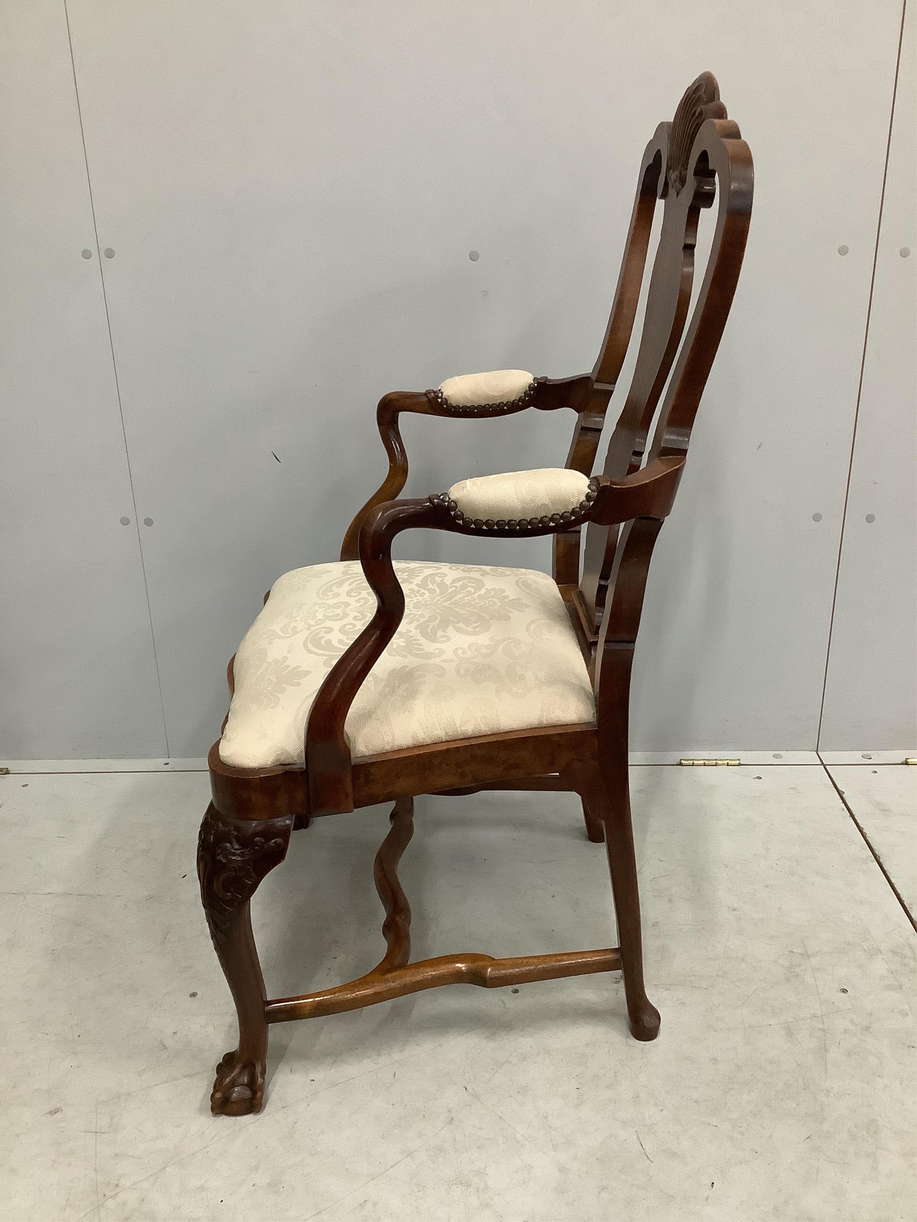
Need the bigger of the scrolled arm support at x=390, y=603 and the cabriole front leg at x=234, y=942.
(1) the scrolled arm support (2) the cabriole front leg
(1) the scrolled arm support
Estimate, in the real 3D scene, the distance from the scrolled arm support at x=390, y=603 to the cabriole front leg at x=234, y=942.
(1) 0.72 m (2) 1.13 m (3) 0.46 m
(3) 0.46 m
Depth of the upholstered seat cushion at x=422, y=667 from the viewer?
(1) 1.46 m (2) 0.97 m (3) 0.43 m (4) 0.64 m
(1) 1.46 m
